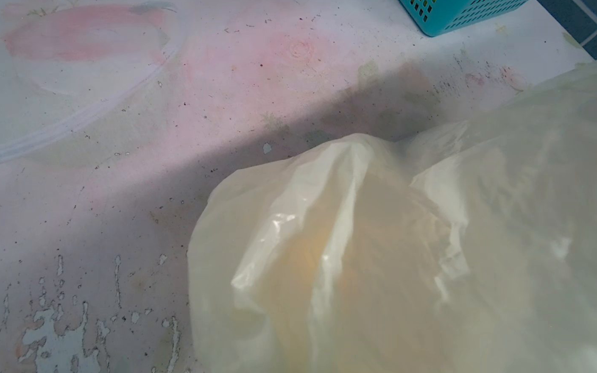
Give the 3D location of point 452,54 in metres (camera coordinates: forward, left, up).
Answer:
(0.422, -0.220, 0.176)

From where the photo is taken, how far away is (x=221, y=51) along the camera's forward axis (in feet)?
1.130

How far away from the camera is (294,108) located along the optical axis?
1.098ft

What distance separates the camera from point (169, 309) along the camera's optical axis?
0.238 m

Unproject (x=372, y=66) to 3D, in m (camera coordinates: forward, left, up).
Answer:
(0.383, -0.097, 0.146)

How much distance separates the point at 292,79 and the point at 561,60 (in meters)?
0.444

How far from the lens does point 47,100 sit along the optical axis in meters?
0.284

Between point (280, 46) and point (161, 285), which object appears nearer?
point (161, 285)

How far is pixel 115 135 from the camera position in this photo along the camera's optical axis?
284 mm

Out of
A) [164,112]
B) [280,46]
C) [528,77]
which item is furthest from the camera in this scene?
[528,77]

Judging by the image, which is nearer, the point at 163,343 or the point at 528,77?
the point at 163,343

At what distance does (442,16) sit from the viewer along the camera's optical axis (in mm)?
387

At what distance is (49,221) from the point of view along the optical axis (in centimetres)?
24.6

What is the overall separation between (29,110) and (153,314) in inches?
8.81

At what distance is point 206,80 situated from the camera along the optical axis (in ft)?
1.071

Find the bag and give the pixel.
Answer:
(425, 279)

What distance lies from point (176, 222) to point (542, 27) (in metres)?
0.628

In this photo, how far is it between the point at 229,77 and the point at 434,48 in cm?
29.4
